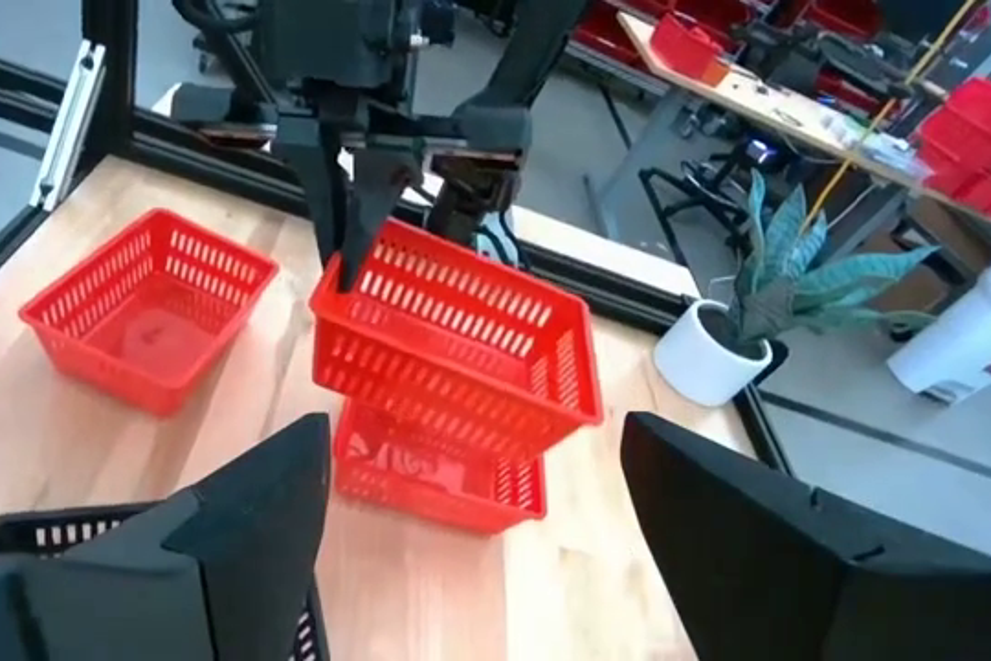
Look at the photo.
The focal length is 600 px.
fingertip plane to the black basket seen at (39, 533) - 147 mm.
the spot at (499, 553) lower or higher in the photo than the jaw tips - Lower.
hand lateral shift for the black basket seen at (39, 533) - Left: 201 mm.
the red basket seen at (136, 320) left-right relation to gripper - Left.
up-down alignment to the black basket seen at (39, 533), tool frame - Down: 141 mm.
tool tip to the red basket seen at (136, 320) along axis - 339 mm.
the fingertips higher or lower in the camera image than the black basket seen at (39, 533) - Higher.
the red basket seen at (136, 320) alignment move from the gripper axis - Left: 229 mm, down: 94 mm.
